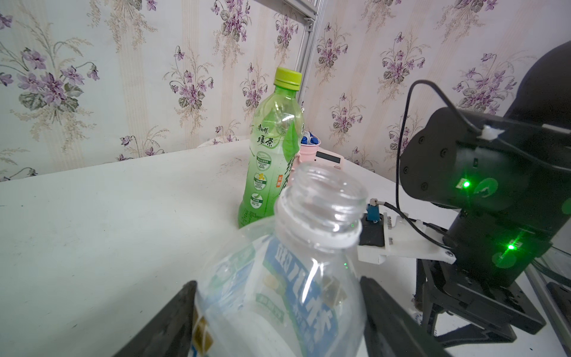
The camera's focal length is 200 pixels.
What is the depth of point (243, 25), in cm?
52.6
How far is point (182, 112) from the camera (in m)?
0.479
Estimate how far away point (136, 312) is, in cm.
19.0
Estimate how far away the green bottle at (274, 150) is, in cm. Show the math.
Real size ~ 5.7 cm
Edges: (249, 145), (295, 154)
Size in pixels = sqrt((295 - 249)**2 + (154 - 145)**2) = 47 px
Depth = focal length * real size / size in pixels = 200 * 5.7 / 47 = 24.3 cm
